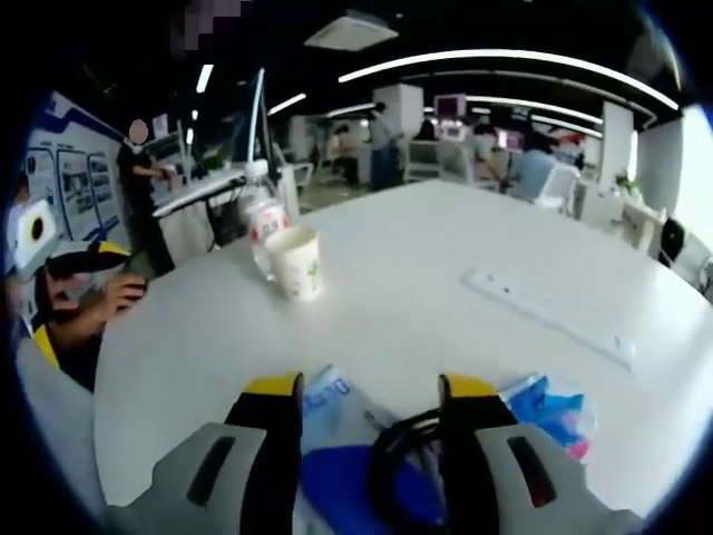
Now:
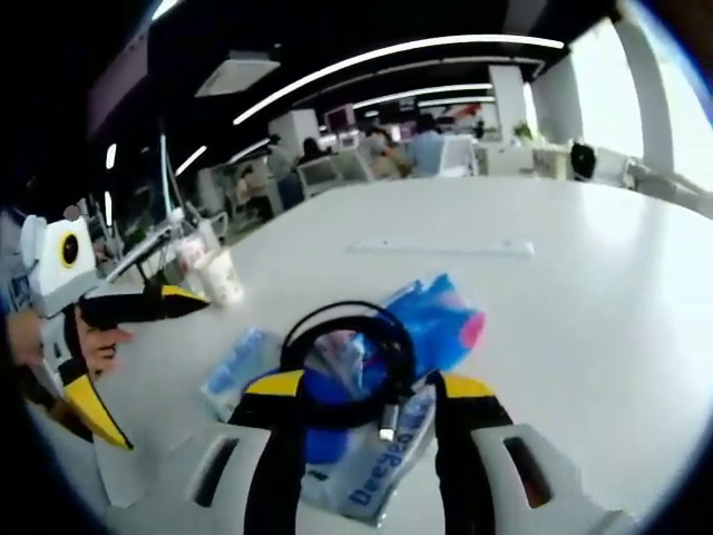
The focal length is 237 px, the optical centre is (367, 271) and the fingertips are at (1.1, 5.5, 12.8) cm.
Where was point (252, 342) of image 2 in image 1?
[329, 393]
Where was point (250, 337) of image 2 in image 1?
[328, 384]
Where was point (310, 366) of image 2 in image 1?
[409, 461]
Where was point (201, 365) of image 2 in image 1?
[248, 371]
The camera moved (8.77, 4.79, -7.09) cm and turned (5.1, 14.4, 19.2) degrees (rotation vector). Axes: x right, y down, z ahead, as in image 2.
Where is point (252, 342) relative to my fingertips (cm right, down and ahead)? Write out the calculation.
Same point in image 1: (329, 393)
Lens distortion: large, but it mostly cancels out here
With the camera's turn undone = (329, 393) rotated by (-5.1, -14.4, -19.2) degrees = (314, 445)
Shift in y = 445 - 342 = 103 px
Pixels from centre = 445 - 271 = 174 px
Depth = (focal length · move down - pixels from centre · move ahead) / shift = (237 · 4.79 - 174 · (-7.09)) / 103 = (1135.23 - (-1233.66)) / 103 = 2368.89 / 103 = 23.0 cm
Right of the camera ≈ -12.7 cm
Down from the camera ≈ 7.8 cm
Offset = (right, down, depth) - fingertips = (-12.7, 7.8, 23.0) - (1.1, 5.5, 12.8) = (-13.8, 2.3, 10.2) cm
Between the fingers? no
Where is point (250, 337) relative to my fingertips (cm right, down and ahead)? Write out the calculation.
Same point in image 1: (328, 384)
Lens distortion: large, but it mostly cancels out here
With the camera's turn undone = (328, 384) rotated by (-5.1, -14.4, -19.2) degrees = (309, 436)
Shift in y = 436 - 337 = 99 px
Pixels from centre = 436 - 271 = 165 px
Depth = (focal length · move down - pixels from centre · move ahead) / shift = (237 · 4.79 - 165 · (-7.09)) / 99 = (1135.23 - (-1169.85)) / 99 = 2305.08 / 99 = 23.3 cm
Right of the camera ≈ -13.0 cm
Down from the camera ≈ 7.3 cm
Offset = (right, down, depth) - fingertips = (-13.0, 7.3, 23.3) - (1.1, 5.5, 12.8) = (-14.1, 1.8, 10.5) cm
Between the fingers? no
